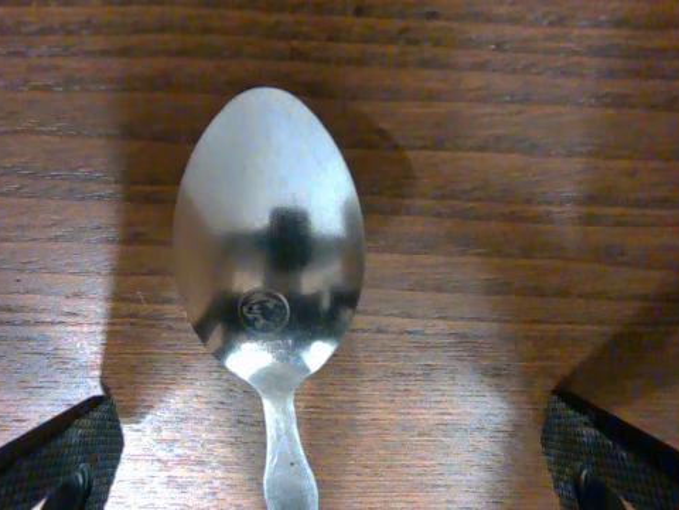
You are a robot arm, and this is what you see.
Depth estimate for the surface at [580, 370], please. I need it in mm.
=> about 92 mm
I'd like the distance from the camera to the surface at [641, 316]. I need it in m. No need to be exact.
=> about 0.09 m
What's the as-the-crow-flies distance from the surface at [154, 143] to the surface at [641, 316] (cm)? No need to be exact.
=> about 9 cm
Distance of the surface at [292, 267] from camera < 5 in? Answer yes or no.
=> yes
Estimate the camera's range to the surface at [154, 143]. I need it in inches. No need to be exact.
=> about 3 in
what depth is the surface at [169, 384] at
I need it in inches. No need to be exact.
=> about 4 in
